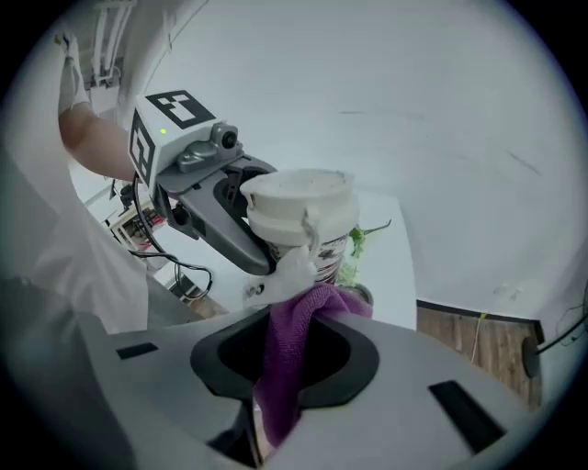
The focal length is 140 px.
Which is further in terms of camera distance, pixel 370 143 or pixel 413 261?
pixel 413 261

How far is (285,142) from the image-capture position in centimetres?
57.6

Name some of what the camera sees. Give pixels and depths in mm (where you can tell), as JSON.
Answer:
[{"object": "cup", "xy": [308, 225], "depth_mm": 94}, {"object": "purple cloth", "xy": [288, 353]}]

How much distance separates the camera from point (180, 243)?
0.35 m

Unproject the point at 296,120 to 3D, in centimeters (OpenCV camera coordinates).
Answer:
(1.1, -49.0, 49.4)

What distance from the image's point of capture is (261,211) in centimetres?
10.3

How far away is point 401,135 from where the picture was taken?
35.8 cm

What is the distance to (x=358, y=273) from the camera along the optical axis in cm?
27.0

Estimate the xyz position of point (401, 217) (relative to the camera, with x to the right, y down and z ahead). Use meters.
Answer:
(0.367, -0.063, 0.405)

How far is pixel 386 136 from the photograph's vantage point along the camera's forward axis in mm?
388

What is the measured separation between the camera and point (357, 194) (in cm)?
54.3

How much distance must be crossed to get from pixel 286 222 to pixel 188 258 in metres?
0.36

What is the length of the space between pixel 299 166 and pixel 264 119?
29.0 cm

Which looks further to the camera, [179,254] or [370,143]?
[370,143]

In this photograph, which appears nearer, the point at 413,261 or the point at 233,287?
the point at 233,287

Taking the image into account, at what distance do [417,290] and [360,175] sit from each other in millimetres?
817

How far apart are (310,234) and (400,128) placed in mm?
584

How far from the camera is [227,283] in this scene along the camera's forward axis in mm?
262
